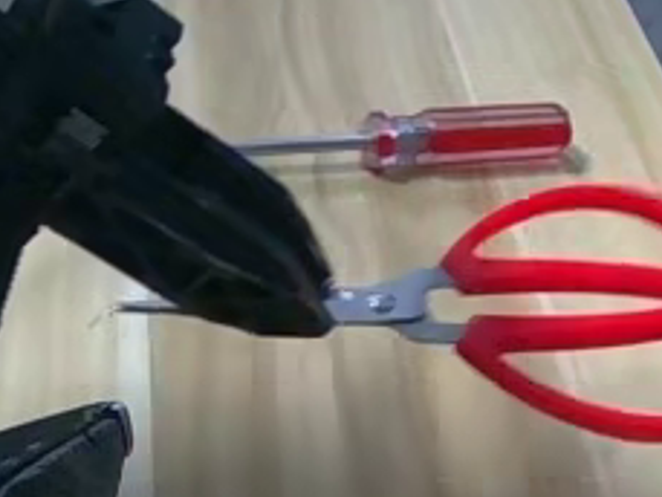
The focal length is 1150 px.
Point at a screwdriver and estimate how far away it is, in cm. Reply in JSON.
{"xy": [524, 134], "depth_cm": 45.1}
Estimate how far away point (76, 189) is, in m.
0.240
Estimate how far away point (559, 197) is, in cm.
36.8
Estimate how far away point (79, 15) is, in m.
0.222
